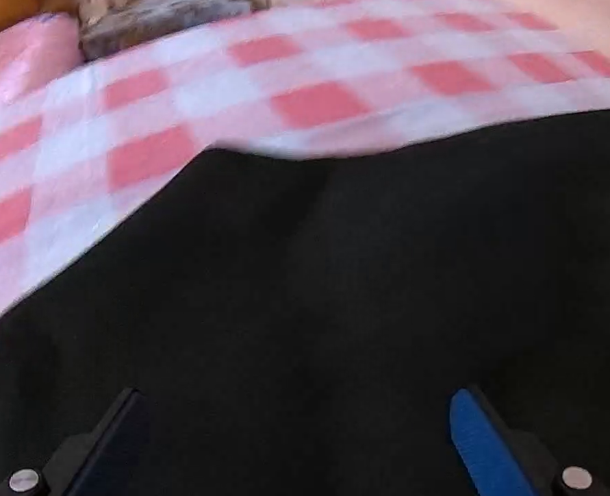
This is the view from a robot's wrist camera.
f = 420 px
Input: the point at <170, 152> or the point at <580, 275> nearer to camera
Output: the point at <580, 275>
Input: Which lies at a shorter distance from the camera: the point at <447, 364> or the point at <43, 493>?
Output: the point at <43, 493>
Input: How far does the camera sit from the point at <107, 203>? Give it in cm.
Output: 21.8 cm
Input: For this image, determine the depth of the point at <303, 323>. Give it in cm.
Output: 15.2 cm
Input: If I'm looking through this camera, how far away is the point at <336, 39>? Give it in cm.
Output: 34.2 cm
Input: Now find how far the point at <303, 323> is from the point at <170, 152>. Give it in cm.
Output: 14.9 cm
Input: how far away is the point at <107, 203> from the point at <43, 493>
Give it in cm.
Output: 18.4 cm
